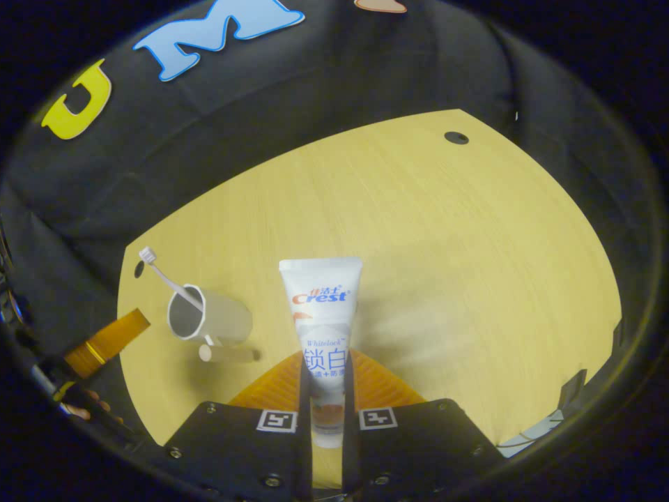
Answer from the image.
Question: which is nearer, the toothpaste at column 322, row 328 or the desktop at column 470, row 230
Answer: toothpaste

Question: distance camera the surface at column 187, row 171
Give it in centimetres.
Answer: 46.5

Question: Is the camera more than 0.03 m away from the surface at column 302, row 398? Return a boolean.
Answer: True

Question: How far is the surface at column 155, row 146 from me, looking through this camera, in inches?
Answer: 14.1

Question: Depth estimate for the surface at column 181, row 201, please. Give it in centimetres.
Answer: 54.0

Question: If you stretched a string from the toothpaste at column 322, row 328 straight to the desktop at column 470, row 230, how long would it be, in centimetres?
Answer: 28.1

